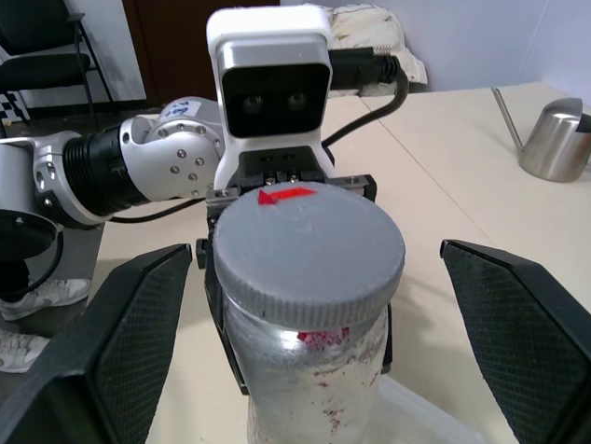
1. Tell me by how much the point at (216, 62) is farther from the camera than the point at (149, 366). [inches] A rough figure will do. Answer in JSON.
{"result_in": 2}
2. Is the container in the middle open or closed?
Closed
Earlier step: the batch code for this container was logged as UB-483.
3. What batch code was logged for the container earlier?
The batch code logged for the container was UB-483.
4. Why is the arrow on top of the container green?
The arrow on top of the container is actually red, not green.
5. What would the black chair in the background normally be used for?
Sitting on
